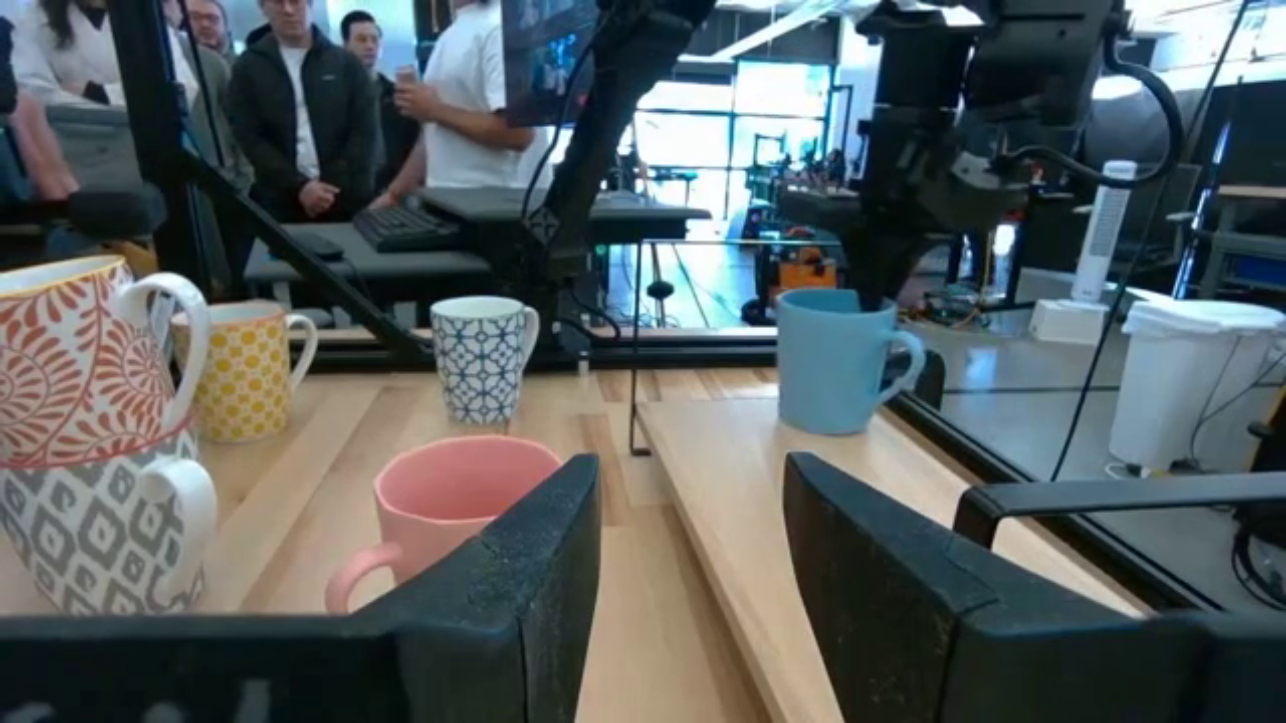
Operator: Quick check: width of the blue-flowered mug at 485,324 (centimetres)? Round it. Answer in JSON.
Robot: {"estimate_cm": 8}
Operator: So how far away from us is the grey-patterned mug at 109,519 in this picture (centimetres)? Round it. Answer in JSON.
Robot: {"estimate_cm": 30}
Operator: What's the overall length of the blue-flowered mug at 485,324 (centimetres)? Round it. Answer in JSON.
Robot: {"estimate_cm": 12}
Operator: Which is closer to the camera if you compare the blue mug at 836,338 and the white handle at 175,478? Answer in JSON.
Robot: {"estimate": "white handle"}
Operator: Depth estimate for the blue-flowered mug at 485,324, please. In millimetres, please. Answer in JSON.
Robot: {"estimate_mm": 560}
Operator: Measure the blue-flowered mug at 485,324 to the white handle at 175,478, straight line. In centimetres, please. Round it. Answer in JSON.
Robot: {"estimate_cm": 28}
